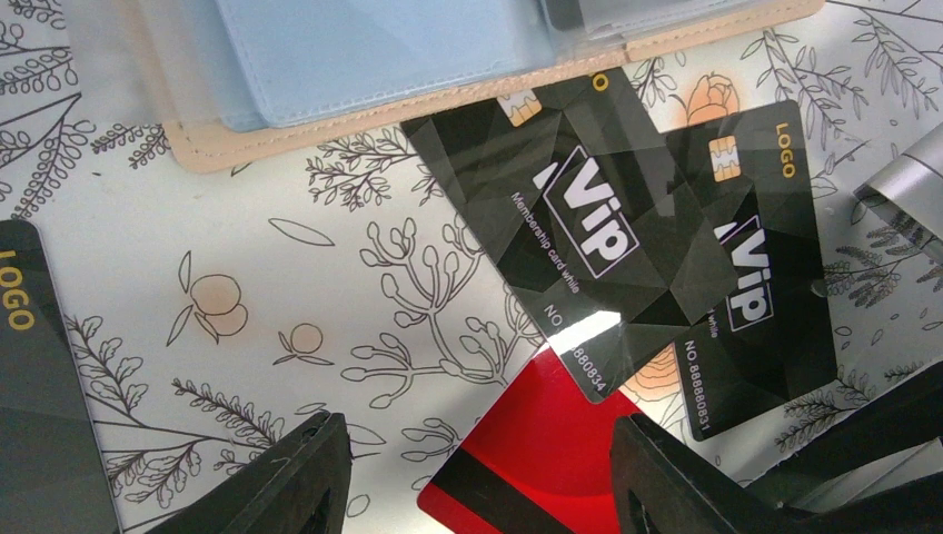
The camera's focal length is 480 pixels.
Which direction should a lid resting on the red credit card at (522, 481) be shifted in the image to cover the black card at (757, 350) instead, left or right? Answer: right
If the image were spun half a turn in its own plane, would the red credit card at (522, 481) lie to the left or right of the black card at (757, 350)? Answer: right
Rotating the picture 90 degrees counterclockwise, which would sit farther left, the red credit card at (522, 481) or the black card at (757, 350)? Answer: the black card
